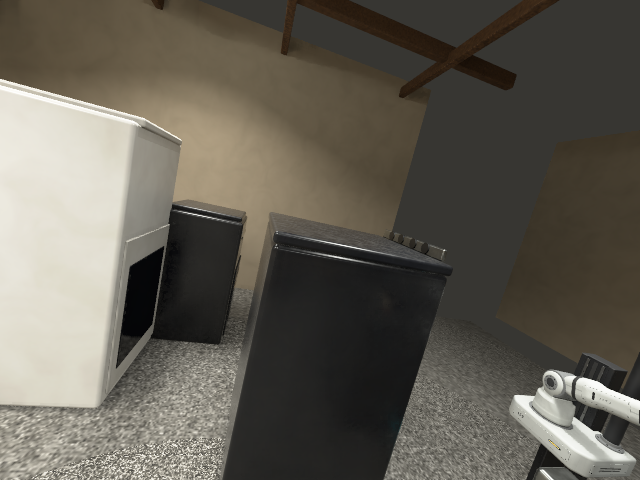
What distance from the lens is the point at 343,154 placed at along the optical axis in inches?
176.19

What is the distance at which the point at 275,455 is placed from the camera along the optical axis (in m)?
1.41

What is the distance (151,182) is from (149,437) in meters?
1.73

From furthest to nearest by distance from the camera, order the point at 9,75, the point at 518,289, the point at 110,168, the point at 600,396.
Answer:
the point at 518,289, the point at 9,75, the point at 110,168, the point at 600,396

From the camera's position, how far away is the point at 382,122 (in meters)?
4.51

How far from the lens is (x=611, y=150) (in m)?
4.97

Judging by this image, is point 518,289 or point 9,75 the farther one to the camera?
point 518,289

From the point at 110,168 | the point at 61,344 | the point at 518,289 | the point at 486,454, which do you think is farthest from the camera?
the point at 518,289

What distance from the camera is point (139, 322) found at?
2235 millimetres

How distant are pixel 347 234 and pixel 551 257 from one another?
604.6 cm

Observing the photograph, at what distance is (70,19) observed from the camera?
11.254 ft

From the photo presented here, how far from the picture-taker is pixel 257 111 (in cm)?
408.2

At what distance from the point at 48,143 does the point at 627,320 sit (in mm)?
7313

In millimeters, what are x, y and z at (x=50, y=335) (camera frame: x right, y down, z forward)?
(-1707, 605, 1698)

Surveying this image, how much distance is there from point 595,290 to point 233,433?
6.37 m

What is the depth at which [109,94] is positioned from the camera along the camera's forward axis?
12.021 feet

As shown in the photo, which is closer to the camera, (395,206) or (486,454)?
(486,454)

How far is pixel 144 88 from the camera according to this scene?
3.73 metres

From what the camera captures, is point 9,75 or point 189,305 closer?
point 189,305

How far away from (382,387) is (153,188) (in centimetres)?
207.6

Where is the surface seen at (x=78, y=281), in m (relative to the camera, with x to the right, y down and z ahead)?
(-1.506, 0.259, 1.672)

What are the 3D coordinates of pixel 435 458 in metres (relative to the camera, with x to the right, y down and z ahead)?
(0.913, 1.728, 2.120)

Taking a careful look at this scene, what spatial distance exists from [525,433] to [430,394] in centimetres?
90.7
